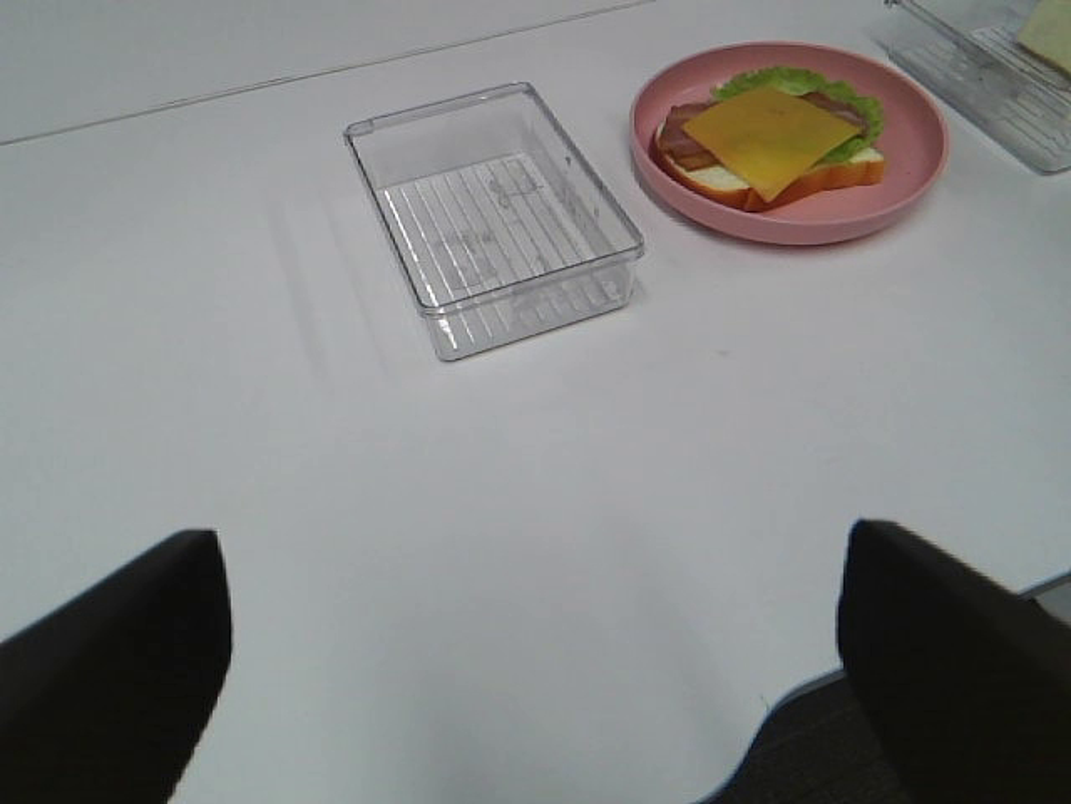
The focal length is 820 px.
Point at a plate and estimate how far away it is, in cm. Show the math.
Location: (834, 216)
Edge pixels: (631, 143), (948, 143)
Size in pixels = 948 − 631 = 317 px
Actual size ≈ 20.6 cm
Depth = focal length × actual size / size in pixels = 820 × 20.6 / 317 = 53.3 cm
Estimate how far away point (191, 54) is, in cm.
71.2
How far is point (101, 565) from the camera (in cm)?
40.0
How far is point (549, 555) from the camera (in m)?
0.394
